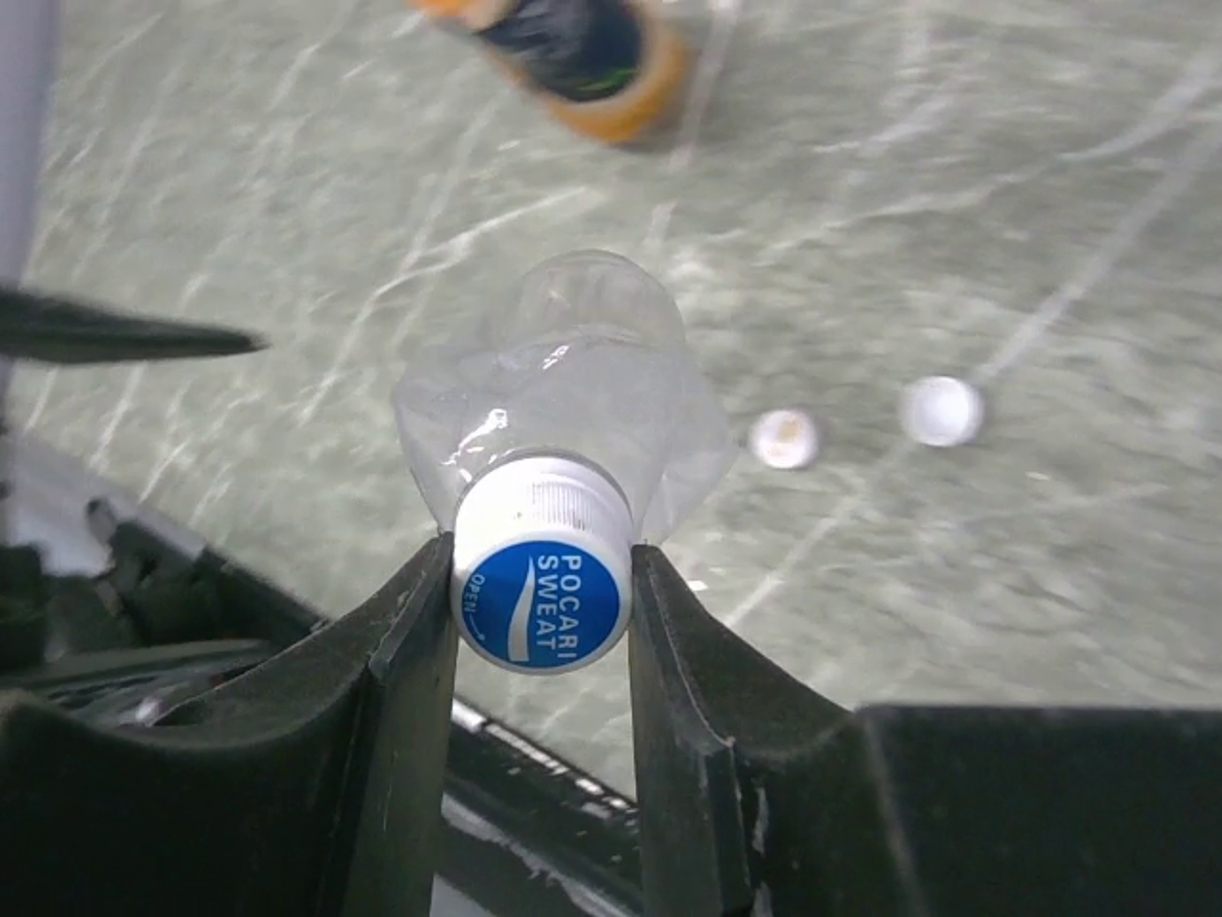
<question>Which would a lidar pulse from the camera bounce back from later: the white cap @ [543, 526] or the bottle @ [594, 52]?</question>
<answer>the bottle</answer>
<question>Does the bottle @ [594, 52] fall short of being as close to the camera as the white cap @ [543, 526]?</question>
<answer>yes</answer>
